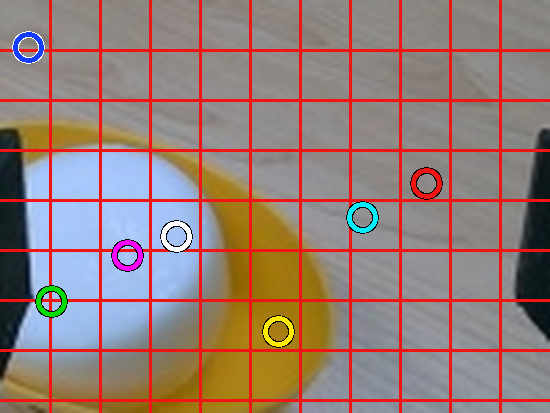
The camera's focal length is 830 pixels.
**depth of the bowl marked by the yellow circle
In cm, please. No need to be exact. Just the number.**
21

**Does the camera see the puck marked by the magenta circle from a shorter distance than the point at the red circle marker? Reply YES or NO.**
YES.

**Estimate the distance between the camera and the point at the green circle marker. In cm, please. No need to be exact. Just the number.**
19

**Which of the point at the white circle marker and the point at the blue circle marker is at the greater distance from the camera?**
point at the blue circle marker

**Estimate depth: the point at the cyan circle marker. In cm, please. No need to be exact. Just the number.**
28

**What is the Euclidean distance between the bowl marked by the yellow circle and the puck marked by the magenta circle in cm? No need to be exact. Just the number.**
4

